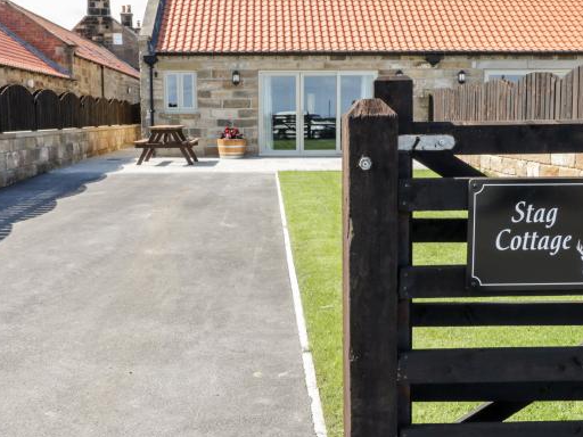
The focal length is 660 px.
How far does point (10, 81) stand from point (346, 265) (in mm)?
21251

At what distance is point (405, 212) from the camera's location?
2357mm

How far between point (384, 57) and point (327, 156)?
3.42 metres

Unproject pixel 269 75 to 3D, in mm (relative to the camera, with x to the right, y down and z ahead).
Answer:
(-671, -4320, 19748)

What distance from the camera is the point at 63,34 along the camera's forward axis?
1168 inches

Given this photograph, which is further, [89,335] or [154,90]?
[154,90]

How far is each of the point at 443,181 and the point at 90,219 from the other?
784 cm

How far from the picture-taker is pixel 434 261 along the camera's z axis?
6.57m

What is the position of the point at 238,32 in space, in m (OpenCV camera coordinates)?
(-1.65, -5.81, 20.34)

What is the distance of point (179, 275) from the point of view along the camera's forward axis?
254 inches

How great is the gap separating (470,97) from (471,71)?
6.40 meters

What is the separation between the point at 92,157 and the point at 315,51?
7395 mm

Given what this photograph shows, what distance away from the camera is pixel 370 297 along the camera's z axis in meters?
2.33

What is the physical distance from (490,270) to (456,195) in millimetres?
290

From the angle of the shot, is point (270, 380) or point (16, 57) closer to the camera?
point (270, 380)

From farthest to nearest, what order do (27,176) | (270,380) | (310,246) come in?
1. (27,176)
2. (310,246)
3. (270,380)

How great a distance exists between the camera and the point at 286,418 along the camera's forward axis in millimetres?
3529

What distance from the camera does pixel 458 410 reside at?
11.8 feet

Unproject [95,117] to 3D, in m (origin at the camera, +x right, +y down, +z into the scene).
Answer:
(-6.17, -3.17, 20.61)

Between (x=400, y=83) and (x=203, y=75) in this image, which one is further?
(x=203, y=75)

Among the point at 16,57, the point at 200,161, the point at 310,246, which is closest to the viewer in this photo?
the point at 310,246

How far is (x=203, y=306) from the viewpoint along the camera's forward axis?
552cm

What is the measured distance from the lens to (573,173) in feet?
32.1
